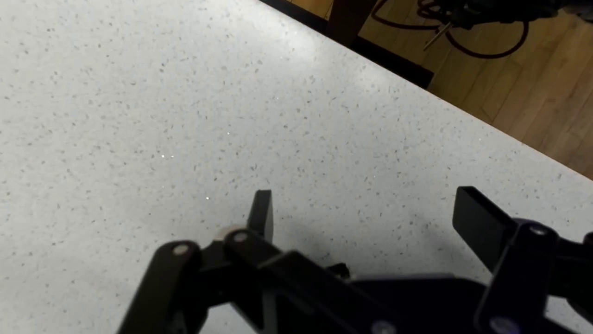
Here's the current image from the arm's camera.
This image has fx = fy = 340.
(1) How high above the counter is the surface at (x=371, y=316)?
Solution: 18.7 centimetres
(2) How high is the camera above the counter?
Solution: 25.6 centimetres
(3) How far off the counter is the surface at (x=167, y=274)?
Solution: 16.5 centimetres
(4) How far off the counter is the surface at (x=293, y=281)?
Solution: 17.5 centimetres
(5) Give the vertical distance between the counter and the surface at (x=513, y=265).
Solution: 17.0 centimetres
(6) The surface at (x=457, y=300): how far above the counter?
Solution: 17.5 centimetres
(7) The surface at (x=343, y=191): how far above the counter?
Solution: 0.0 centimetres
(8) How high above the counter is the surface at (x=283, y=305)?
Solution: 17.0 centimetres
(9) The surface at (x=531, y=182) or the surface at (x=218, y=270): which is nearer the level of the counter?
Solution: the surface at (x=531, y=182)
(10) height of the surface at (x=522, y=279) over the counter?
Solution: 17.5 centimetres
